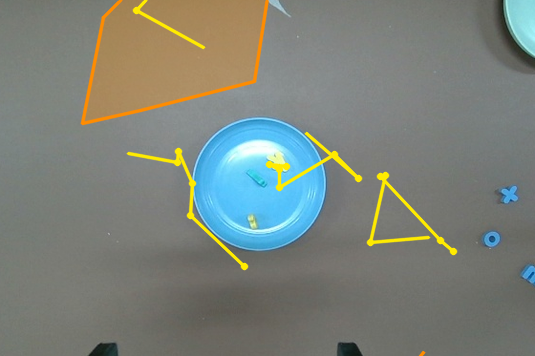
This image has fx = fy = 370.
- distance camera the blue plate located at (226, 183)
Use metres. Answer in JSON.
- {"answer_m": 0.564}
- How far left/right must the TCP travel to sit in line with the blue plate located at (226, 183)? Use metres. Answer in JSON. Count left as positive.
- {"left_m": 0.029}
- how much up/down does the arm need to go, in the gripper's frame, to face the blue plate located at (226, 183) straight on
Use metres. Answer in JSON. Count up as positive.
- {"up_m": 0.069}
